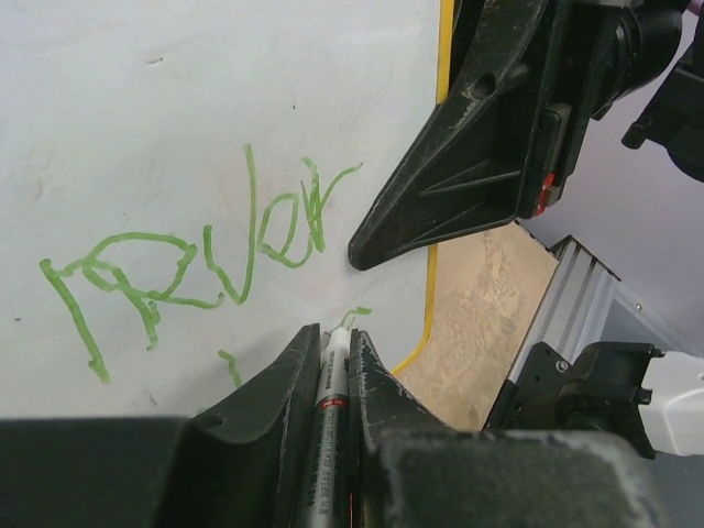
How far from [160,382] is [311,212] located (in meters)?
0.076

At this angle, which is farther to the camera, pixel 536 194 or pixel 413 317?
pixel 413 317

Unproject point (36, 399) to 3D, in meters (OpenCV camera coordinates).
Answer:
(-0.089, 0.037, 0.117)

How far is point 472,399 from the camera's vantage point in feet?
1.459

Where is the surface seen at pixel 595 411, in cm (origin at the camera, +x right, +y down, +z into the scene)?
(18.8, 11.5, 33.8)

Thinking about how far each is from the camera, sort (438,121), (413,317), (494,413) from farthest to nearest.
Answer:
1. (494,413)
2. (413,317)
3. (438,121)

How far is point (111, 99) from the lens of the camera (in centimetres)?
9.7

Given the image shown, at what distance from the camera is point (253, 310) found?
153 mm

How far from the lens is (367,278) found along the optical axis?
186 mm

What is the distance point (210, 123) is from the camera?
0.114 m

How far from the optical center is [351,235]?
16.8cm

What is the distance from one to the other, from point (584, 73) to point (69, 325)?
0.195 meters

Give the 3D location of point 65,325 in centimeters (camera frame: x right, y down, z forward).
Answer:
(-7.8, 1.5, 11.3)

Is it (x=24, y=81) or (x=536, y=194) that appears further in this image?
(x=536, y=194)

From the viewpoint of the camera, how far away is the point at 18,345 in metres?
0.108

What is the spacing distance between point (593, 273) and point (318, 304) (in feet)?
1.825

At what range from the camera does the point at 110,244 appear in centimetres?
11.1

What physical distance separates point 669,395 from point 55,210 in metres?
0.373

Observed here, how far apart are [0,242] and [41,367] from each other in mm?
37

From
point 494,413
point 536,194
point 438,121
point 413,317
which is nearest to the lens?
point 438,121

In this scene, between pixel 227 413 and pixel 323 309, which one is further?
pixel 323 309

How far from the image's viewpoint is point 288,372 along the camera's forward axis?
0.100 meters

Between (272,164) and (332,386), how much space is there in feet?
0.225
